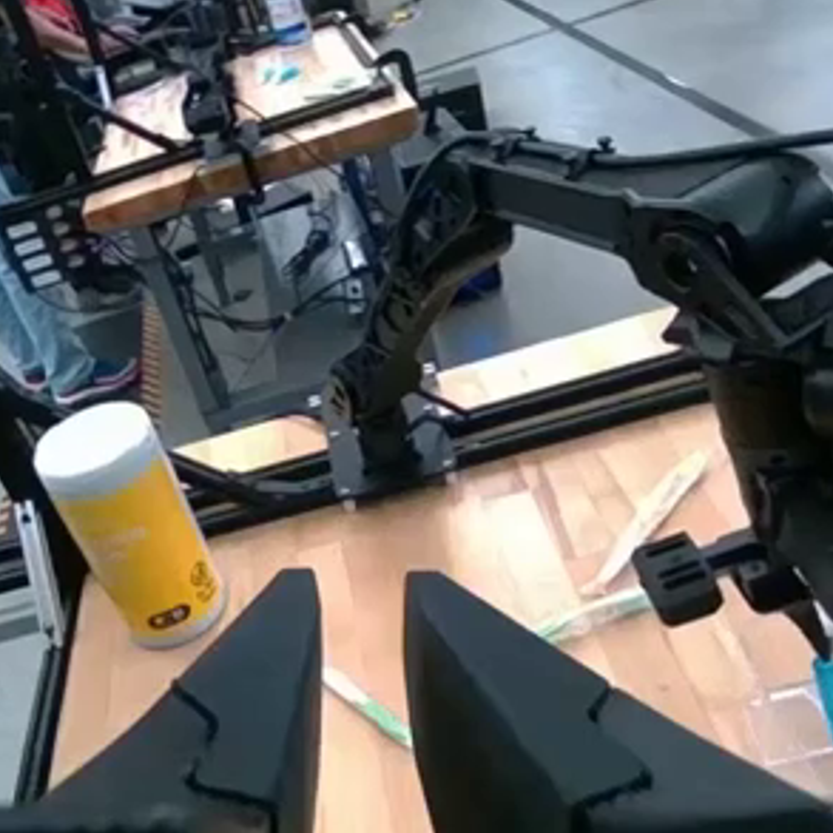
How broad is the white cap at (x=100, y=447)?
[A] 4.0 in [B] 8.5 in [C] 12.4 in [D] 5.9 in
[A] 4.0 in
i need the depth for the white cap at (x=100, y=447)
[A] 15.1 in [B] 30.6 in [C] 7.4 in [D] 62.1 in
[B] 30.6 in
